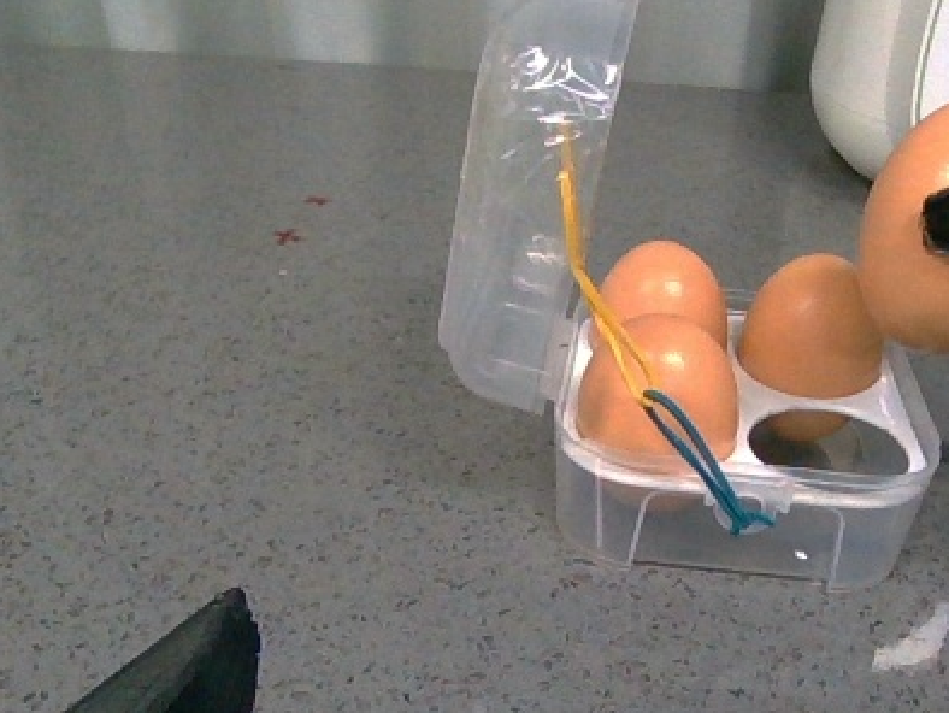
Query: Does the egg located at (940, 302) lie left or right of the jaws?
Result: right
Query: Do I correct left or right to get aligned with the box located at (839, 495)?
Result: right
Query: How much reach is still needed along the approach axis to get level with the box located at (839, 495) (millimeters)? Digits only.
Result: 115
